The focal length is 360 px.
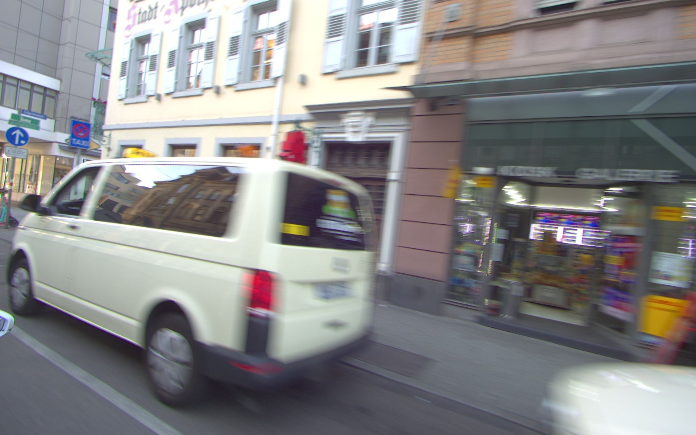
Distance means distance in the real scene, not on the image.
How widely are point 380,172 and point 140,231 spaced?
5.23 meters

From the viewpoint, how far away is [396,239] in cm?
714

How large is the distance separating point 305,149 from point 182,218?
16.0 feet

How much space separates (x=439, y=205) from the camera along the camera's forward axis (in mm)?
6489

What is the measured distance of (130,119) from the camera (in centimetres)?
1238

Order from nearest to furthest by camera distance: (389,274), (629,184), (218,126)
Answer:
(629,184) → (389,274) → (218,126)

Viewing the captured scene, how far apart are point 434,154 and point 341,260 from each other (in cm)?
416

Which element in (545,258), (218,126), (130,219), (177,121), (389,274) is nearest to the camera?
(130,219)

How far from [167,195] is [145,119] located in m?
10.7

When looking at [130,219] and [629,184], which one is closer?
[130,219]

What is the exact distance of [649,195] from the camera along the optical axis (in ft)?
16.7

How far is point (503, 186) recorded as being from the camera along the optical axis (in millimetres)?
6032

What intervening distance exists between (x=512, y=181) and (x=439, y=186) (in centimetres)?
124

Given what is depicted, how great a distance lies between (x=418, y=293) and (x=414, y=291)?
3.6 inches

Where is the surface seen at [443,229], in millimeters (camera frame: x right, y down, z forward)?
(1683, 32, 6417)

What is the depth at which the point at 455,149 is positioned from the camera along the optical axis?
251 inches

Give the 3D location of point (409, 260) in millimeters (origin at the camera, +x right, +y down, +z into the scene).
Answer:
(1121, 597, 6706)

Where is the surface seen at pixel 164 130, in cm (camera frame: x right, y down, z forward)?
(-586, -295, 1133)

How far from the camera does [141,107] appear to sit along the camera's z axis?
12.1 metres

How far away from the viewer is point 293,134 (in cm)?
723

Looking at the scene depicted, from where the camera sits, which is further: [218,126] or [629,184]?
[218,126]

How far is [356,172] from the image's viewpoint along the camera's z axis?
783cm

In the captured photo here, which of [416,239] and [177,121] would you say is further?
[177,121]
